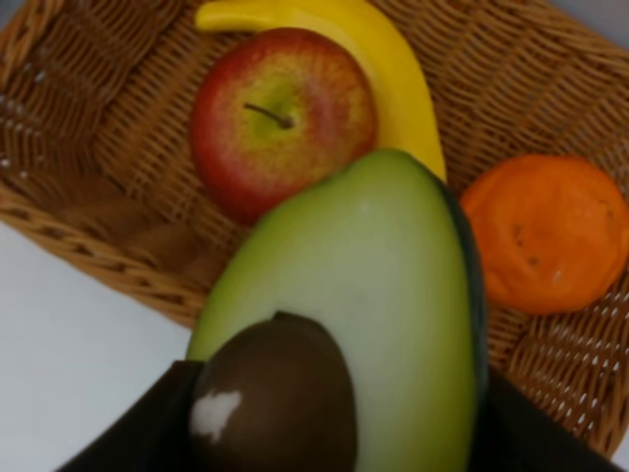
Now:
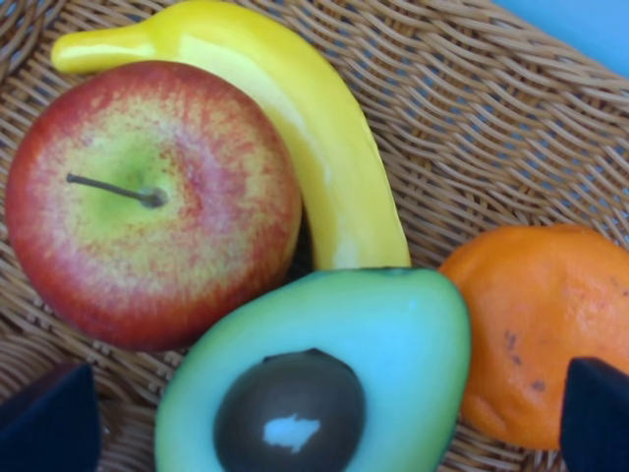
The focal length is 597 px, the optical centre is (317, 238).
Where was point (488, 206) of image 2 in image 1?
[510, 145]
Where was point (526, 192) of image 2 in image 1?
[540, 134]
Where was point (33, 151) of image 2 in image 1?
[216, 89]
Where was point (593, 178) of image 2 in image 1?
[590, 124]
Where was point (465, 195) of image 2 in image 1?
[493, 135]
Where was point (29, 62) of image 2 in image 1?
[175, 24]
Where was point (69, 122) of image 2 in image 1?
[239, 69]
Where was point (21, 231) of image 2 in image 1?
[205, 142]
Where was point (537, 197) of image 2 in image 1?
[547, 138]
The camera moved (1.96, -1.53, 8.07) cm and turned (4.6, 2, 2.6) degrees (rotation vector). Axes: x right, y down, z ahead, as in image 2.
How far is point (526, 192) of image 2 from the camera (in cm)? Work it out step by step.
Same point in image 1: (540, 134)
Lens distortion: small
Corrected for the turn = (540, 134) rotated by (-4.6, -2, -2.6) degrees = (510, 174)
Disparity in y = 174 − 192 = -18 px
Pixels from centre = 174 − 238 = -64 px
Depth = (focal length × move down − pixels from centre × move ahead) ÷ disparity = (597 × (-1.53) − (-64) × 8.07) ÷ (-18) = (-913.41 − (-516.48)) ÷ (-18) = -396.93 ÷ (-18) = 22.1 cm
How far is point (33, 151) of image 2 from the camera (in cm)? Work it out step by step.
Same point in image 1: (216, 89)
Lens distortion: small
Corrected for the turn = (216, 89) rotated by (-4.6, -2, -2.6) degrees = (191, 143)
Disparity in x = 191 − 33 = 158 px
Pixels from centre = 191 − 317 = -126 px
Depth = (focal length × move right − pixels from centre × move ahead) ÷ disparity = (597 × 1.96 − (-126) × 8.07) ÷ 158 = (1170.12 − (-1016.82)) ÷ 158 = 2186.94 ÷ 158 = 13.8 cm
